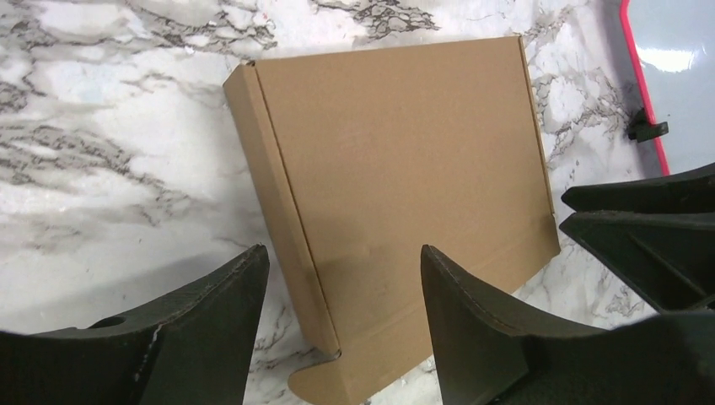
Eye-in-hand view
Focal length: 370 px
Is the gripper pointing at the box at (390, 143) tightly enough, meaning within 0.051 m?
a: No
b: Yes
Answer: b: Yes
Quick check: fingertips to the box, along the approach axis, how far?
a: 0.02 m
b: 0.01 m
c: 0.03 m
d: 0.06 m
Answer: d: 0.06 m
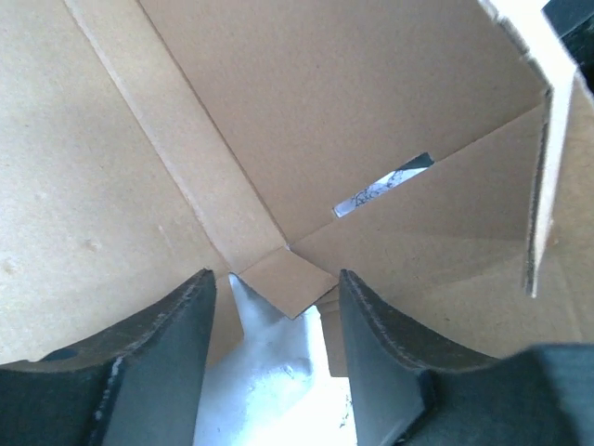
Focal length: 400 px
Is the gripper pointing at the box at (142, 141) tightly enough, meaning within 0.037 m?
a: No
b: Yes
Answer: a: No
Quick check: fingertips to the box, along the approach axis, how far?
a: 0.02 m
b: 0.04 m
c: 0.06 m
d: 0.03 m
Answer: c: 0.06 m
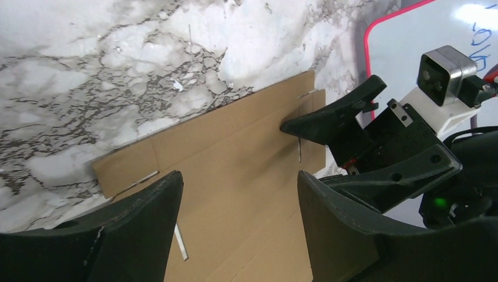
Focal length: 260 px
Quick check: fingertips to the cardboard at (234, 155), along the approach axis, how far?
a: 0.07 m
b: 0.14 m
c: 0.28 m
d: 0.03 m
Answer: a: 0.07 m
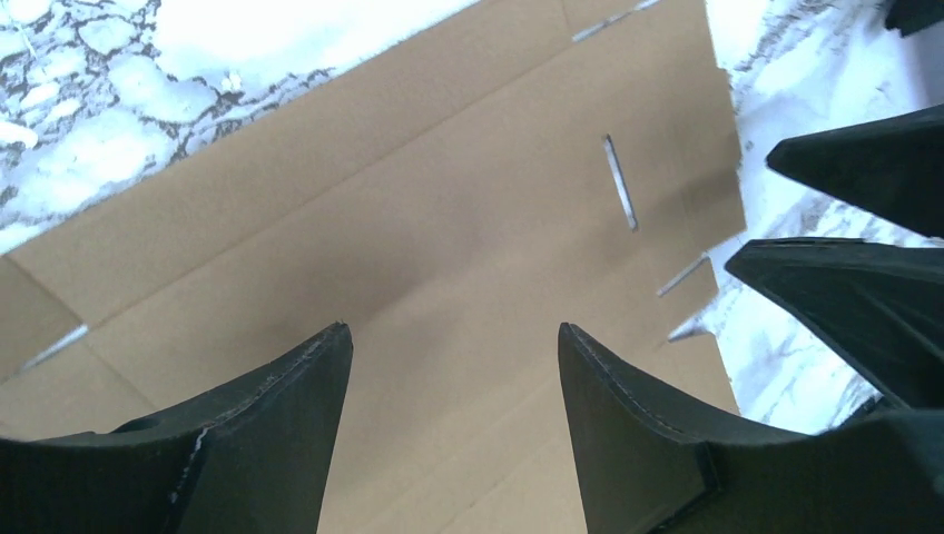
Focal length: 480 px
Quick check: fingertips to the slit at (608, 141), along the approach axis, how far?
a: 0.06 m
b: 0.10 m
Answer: b: 0.10 m
